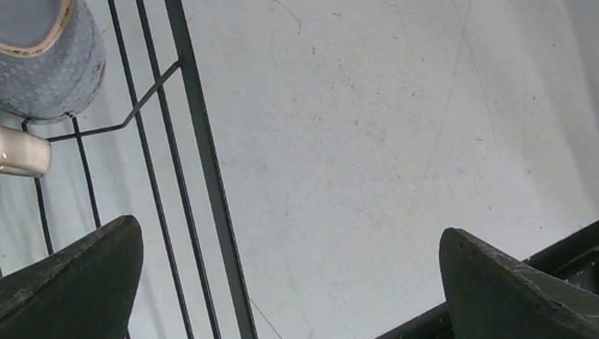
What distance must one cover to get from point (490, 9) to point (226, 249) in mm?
385

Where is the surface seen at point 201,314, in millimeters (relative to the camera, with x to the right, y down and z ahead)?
(-64, 94, 334)

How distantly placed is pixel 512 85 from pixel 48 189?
1.290 feet

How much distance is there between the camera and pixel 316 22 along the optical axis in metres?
0.394

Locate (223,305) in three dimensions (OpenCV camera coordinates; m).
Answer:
(-0.051, 0.091, 0.341)

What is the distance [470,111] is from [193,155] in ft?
0.810

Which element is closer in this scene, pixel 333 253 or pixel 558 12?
pixel 333 253

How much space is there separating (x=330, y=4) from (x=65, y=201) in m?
0.238

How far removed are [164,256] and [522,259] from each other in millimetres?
314

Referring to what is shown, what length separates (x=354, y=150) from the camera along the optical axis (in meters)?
0.395

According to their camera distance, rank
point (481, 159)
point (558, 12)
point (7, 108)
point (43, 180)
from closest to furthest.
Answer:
1. point (7, 108)
2. point (43, 180)
3. point (481, 159)
4. point (558, 12)

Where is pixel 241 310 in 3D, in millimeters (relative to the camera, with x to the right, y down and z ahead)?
(-22, 53, 192)

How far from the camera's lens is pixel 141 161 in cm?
32.9

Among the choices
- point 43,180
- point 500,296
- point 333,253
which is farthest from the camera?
point 333,253

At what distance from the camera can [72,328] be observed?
0.339 ft

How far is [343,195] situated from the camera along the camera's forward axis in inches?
15.26

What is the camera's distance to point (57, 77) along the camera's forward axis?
226mm

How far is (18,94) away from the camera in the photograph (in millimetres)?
229

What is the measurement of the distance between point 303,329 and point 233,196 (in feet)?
0.351

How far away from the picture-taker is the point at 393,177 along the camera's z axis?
1.340 ft

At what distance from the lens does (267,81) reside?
0.371 meters

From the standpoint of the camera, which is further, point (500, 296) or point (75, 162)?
point (75, 162)
